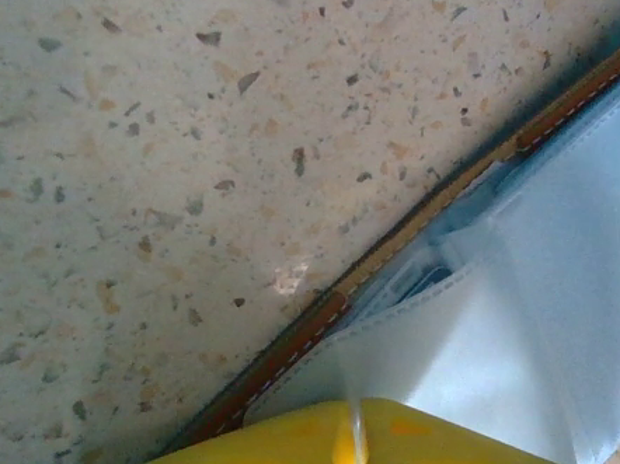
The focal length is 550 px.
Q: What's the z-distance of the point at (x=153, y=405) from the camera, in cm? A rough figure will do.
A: That's 8 cm.
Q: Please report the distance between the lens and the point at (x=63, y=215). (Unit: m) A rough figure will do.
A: It's 0.07 m away.
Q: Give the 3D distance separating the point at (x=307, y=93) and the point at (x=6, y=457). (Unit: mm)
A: Roughly 63 mm in a straight line.
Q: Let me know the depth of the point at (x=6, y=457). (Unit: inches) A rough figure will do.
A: I'd say 3 in.
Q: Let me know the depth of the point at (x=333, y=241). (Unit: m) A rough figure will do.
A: Roughly 0.09 m from the viewpoint.
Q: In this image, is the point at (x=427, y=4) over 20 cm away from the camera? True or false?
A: false
